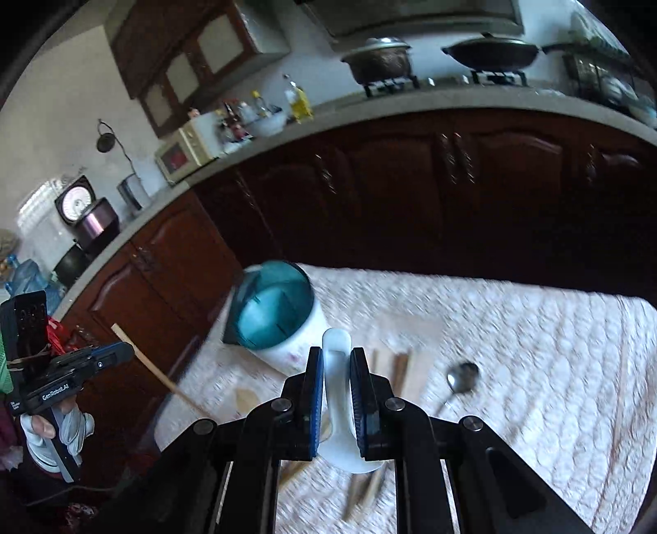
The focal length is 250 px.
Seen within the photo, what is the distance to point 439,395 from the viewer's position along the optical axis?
10.73 inches

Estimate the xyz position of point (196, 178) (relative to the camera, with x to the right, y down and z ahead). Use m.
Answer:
(-0.654, -0.550, 1.012)

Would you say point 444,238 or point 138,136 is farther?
point 138,136

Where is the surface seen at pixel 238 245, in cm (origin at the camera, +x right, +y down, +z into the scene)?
(-50.3, -25.0, 129.4)

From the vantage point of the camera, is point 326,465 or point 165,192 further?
point 165,192

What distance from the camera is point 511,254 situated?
0.680m

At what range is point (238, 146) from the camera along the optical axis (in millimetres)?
959

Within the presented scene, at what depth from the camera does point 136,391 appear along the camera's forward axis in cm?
90.7

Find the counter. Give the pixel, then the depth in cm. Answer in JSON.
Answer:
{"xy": [534, 348], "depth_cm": 23.6}

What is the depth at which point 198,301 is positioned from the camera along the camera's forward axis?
1.219m

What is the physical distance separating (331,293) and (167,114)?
1660 millimetres

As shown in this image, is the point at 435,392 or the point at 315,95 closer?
the point at 435,392

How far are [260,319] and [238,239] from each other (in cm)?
102.0

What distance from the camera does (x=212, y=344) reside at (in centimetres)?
49.0

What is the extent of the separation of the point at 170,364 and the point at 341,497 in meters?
1.216

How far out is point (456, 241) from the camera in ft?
2.473

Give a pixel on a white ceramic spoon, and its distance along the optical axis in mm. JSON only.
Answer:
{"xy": [338, 390], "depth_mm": 123}

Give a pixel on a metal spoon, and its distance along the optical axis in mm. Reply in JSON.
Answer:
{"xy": [461, 377], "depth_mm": 271}

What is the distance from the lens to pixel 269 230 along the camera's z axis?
1.102 m

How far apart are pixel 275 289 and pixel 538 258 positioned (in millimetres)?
821
